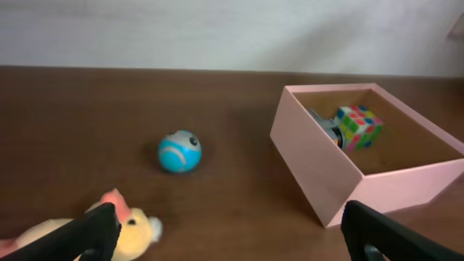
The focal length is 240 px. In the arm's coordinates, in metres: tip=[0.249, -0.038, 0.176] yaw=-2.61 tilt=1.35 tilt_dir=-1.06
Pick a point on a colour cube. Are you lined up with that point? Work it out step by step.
Colour cube: at (359, 123)
Where the gripper would land if it went straight down: below the picture
Offset right in the picture ≈ 0.227 m
Offset up in the picture ≈ 0.262 m
Picture right, in the arm's axes = (cos(yaw), sin(yaw)) = (cos(-2.61), sin(-2.61)) = (-0.862, -0.507)
Picture up, in the arm's axes = (-sin(yaw), cos(yaw)) = (0.507, -0.862)
Move = offset right × picture right + offset up × picture up = 0.227 × (-0.862, -0.507) + 0.262 × (0.507, -0.862) = (-0.063, -0.341) m
New position = tip + move = (0.249, -0.038) + (-0.063, -0.341) = (0.186, -0.379) m
Distance to move = √((-0.063)² + (-0.341)²) = 0.347 m
Lined up (within 0.02 m)? 0.347 ≥ 0.02, so no
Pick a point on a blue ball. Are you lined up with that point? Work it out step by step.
Blue ball: at (179, 148)
Where the gripper would land if it went straight down: below the picture
Offset right in the picture ≈ -0.054 m
Offset up in the picture ≈ 0.168 m
Picture right, in the arm's axes = (cos(yaw), sin(yaw)) = (cos(-2.61), sin(-2.61)) = (-0.862, -0.507)
Picture up, in the arm's axes = (-sin(yaw), cos(yaw)) = (0.507, -0.862)
Move = offset right × picture right + offset up × picture up = -0.054 × (-0.862, -0.507) + 0.168 × (0.507, -0.862) = (0.132, -0.117) m
New position = tip + move = (0.249, -0.038) + (0.132, -0.117) = (0.381, -0.155) m
Distance to move = √(0.132² + (-0.117)²) = 0.176 m
Lined up (within 0.02 m)? 0.176 ≥ 0.02, so no
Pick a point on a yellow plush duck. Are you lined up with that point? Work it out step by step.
Yellow plush duck: at (141, 227)
Where the gripper would land if it went straight down: below the picture
Offset right in the picture ≈ -0.073 m
Offset up in the picture ≈ 0.065 m
Picture right, in the arm's axes = (cos(yaw), sin(yaw)) = (cos(-2.61), sin(-2.61)) = (-0.862, -0.507)
Picture up, in the arm's axes = (-sin(yaw), cos(yaw)) = (0.507, -0.862)
Move = offset right × picture right + offset up × picture up = -0.073 × (-0.862, -0.507) + 0.065 × (0.507, -0.862) = (0.096, -0.019) m
New position = tip + move = (0.249, -0.038) + (0.096, -0.019) = (0.345, -0.057) m
Distance to move = √(0.096² + (-0.019)²) = 0.098 m
Lined up (within 0.02 m)? 0.098 ≥ 0.02, so no
